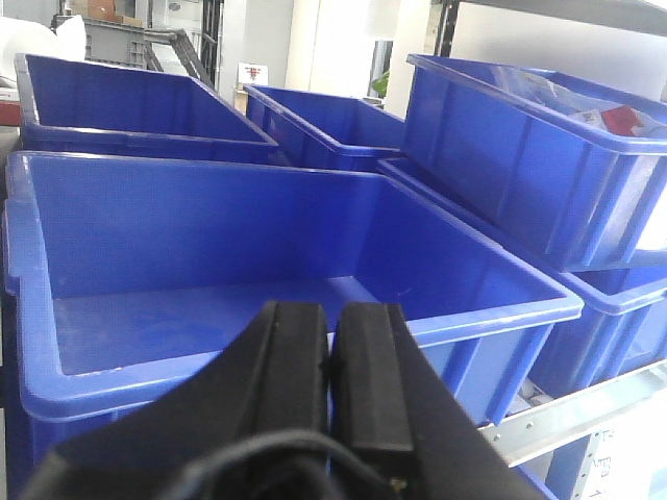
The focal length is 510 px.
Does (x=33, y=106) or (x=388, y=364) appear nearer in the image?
(x=388, y=364)

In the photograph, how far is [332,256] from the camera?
2.478 ft

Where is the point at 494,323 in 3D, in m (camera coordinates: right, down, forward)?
(0.146, 0.082, 0.437)

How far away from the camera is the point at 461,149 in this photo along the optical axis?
79.3cm

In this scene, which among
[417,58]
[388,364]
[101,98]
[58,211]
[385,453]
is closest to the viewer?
[385,453]

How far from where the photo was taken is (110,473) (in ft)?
0.184

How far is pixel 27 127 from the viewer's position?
0.608 metres

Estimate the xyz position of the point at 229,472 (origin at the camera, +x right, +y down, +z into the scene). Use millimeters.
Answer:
(-11, 30, 64)

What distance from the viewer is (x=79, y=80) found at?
105.4cm

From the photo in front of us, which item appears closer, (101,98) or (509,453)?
(509,453)

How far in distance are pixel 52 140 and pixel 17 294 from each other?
35.6 centimetres

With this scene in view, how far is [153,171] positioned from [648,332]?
0.694 metres

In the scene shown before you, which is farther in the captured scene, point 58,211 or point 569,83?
point 569,83

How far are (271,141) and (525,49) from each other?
68.9cm

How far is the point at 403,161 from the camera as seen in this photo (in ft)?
3.066

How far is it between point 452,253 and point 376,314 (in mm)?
547

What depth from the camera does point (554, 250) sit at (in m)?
0.636

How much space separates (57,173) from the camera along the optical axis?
0.529 m

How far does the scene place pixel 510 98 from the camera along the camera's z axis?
683 millimetres

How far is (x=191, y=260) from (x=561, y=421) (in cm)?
51.2

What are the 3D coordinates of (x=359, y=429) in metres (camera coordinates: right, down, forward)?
(0.005, 0.030, 0.076)

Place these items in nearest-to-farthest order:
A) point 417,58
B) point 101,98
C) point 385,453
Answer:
point 385,453 < point 417,58 < point 101,98

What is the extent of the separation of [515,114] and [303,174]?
293mm
